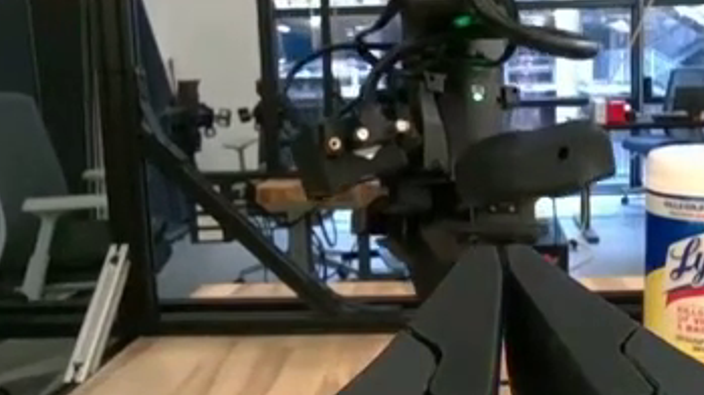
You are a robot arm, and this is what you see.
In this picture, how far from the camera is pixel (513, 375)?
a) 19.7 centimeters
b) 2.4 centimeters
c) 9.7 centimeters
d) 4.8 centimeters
c
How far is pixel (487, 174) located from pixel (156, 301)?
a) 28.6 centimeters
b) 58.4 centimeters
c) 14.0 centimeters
b
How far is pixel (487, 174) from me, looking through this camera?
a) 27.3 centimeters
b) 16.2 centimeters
a
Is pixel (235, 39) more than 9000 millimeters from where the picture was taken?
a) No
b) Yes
a
